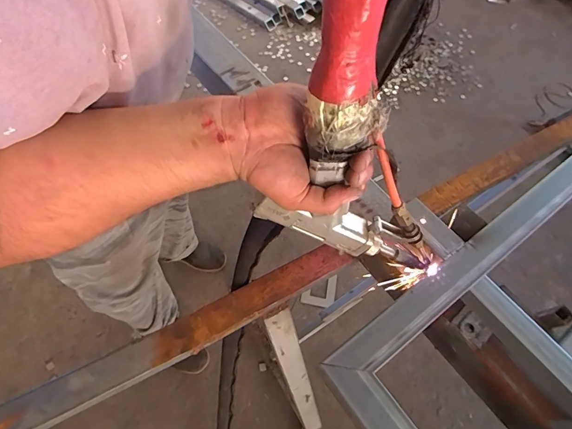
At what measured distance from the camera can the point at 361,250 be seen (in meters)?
0.388

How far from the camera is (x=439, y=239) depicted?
421mm

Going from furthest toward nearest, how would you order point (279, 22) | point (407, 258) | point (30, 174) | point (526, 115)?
point (279, 22), point (526, 115), point (407, 258), point (30, 174)

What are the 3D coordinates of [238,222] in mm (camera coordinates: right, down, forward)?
(-182, 31, 1340)

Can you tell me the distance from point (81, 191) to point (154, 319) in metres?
0.797

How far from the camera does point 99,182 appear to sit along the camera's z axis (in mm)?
274

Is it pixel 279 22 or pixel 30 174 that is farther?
pixel 279 22

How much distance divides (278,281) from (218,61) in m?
0.432

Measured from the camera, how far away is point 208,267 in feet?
4.063

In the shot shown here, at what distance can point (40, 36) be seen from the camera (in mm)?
191

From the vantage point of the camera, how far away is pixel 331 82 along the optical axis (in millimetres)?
236

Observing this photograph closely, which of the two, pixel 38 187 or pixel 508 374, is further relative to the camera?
pixel 508 374

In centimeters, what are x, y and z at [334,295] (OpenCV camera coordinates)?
(16.9, 28.3, 122.1)

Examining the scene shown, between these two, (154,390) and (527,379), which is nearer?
(527,379)

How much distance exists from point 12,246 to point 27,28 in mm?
174

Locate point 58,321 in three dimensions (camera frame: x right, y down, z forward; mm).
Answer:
(-746, 349, 1143)

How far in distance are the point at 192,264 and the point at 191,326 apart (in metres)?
0.748

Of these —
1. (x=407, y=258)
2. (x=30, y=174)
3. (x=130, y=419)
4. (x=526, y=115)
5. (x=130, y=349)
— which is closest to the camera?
(x=30, y=174)

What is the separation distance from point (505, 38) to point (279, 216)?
2246mm

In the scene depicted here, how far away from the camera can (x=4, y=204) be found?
0.858 feet

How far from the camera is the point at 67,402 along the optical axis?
0.449 m

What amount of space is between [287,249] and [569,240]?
43.20 inches

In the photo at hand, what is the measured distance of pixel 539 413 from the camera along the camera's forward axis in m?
0.400
